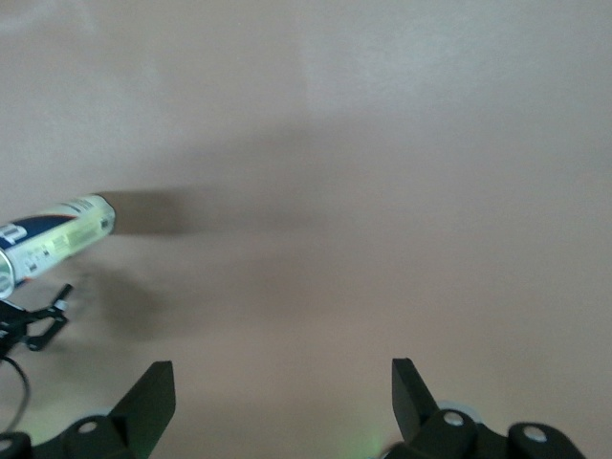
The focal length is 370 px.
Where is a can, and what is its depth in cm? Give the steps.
Pixel: (36, 241)
Edge pixels: (32, 215), (61, 261)
Size in the image = sqrt((61 - 32)**2 + (261 - 215)**2) = 54 px
Physical size ~ 6.7 cm
Distance = focal length * physical size / size in the image = 370 * 6.7 / 54 = 45.9 cm
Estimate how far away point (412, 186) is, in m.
0.538
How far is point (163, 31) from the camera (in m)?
0.499
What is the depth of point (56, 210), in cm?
50.5
